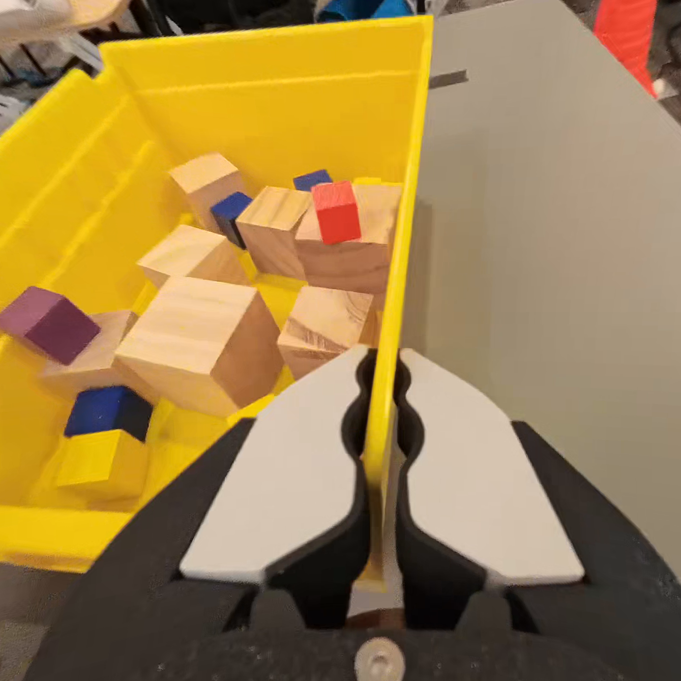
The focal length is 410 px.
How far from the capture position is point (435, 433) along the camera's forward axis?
87 mm

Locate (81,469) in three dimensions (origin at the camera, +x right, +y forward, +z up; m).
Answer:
(-0.116, 0.194, -0.060)

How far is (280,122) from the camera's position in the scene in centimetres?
30.7

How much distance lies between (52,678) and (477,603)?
0.183ft

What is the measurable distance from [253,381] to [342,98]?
7.84 inches

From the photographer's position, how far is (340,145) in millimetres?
307

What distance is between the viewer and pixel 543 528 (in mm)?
64

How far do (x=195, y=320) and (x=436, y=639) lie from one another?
17.8 centimetres

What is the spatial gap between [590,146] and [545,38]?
0.204 m

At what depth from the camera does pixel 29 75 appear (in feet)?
10.617

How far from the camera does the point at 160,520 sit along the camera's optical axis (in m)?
0.072

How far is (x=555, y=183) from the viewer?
0.970 feet

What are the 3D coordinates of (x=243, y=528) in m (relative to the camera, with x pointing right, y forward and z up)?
(-0.016, 0.069, -0.033)

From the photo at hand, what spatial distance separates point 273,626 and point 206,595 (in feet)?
0.039

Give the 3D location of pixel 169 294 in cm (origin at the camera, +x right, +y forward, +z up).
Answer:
(-8.1, 21.4, 2.0)

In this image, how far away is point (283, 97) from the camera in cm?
29.6

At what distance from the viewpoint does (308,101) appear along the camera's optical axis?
29.4cm
